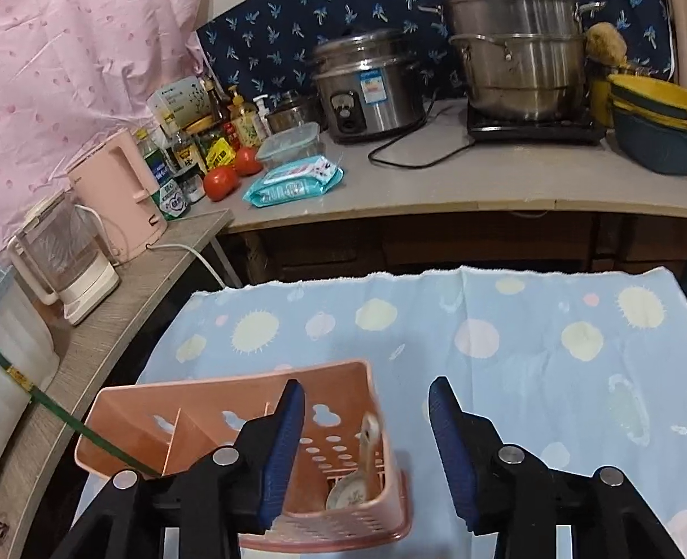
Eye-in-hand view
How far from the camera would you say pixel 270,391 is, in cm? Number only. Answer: 17.8
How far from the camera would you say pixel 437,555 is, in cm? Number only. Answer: 18.2
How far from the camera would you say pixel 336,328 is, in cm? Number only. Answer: 38.1
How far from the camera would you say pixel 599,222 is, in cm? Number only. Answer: 52.6
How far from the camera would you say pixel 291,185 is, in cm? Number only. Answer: 62.6
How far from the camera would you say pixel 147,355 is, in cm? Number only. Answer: 47.4
